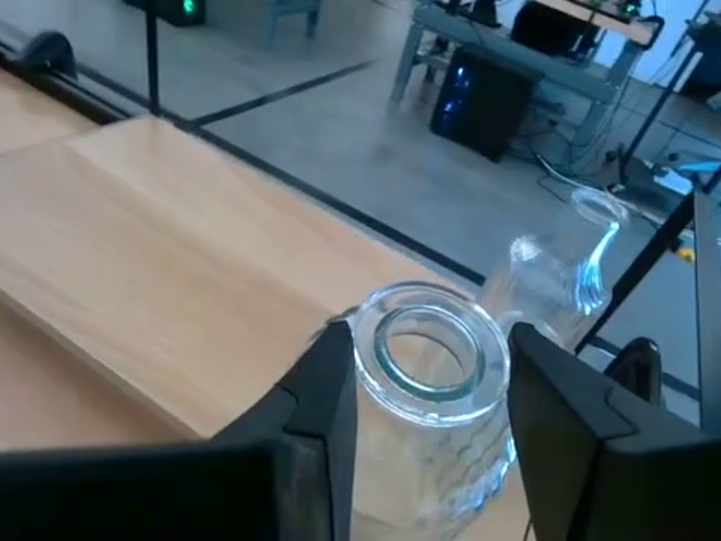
Q: how far away is point column 71, row 126 from the camera in this shot
In millimeters, please.
A: approx. 472mm
Q: how far away is point column 45, row 304 from the camera in this shot
In millimeters, please.
A: approx. 262mm
Q: how far away is point column 476, row 400 from the camera in this shot
In millimeters, please.
A: approx. 107mm
Q: how far away is point column 621, row 194 from the camera in this shot
In millimeters, please.
A: approx. 2700mm
Q: how far away is point column 51, row 187 from the camera in this shot
In millimeters, please.
A: approx. 332mm
Q: how far away is point column 394, row 75 from the camera in this shot
In millimeters, please.
A: approx. 3347mm
